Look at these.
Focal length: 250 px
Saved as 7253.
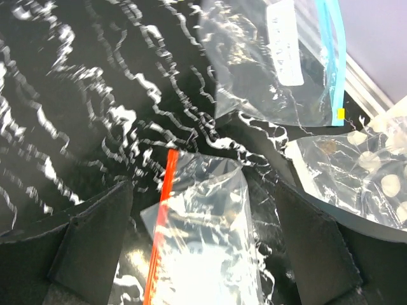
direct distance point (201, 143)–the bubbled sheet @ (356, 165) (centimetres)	20
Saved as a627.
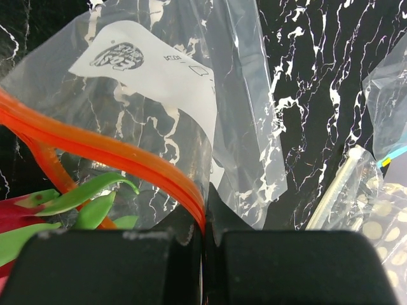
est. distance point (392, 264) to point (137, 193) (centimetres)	45
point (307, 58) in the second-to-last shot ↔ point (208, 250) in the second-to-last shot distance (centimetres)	27
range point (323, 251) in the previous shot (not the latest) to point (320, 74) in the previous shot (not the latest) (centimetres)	28
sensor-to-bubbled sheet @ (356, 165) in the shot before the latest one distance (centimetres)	32
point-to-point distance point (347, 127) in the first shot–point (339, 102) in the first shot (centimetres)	4
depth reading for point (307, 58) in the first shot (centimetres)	31
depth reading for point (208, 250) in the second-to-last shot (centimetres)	33
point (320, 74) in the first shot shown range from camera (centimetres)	31
